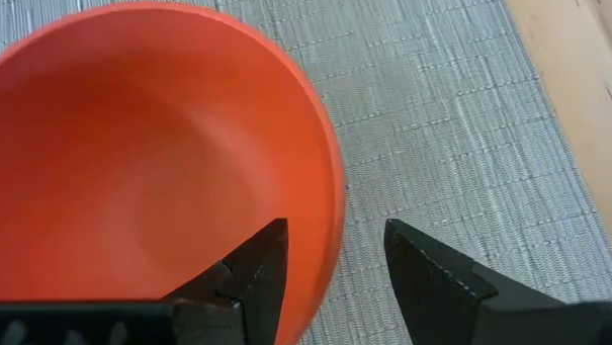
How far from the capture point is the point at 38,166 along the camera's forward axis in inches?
5.72

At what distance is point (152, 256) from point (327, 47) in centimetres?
15.2

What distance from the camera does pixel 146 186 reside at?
168 mm

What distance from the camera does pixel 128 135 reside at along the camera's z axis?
0.16m

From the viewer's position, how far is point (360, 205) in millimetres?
174

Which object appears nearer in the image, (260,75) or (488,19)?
(260,75)

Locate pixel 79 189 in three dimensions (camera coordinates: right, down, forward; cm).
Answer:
(-11.0, 0.8, 15.8)

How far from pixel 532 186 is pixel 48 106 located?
0.24 m

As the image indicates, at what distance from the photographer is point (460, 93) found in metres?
0.19

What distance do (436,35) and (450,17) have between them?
0.02 m

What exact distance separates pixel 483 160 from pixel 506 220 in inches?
1.32

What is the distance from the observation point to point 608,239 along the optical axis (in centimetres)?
16.4

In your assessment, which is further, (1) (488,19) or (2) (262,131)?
(1) (488,19)

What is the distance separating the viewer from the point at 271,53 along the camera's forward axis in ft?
0.39

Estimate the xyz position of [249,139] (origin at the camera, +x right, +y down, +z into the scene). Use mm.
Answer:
(-27, -16, 159)

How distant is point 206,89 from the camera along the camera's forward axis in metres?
0.15

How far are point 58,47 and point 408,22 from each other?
18.0 cm

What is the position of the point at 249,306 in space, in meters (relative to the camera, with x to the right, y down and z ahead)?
(-0.011, 0.025, 0.061)

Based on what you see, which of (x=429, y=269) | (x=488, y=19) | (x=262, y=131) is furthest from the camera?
(x=488, y=19)

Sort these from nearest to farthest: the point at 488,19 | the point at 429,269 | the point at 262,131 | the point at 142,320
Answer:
the point at 142,320 < the point at 429,269 < the point at 262,131 < the point at 488,19

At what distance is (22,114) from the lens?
134mm

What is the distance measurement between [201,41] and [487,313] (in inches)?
5.16

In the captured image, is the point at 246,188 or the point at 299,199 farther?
the point at 246,188
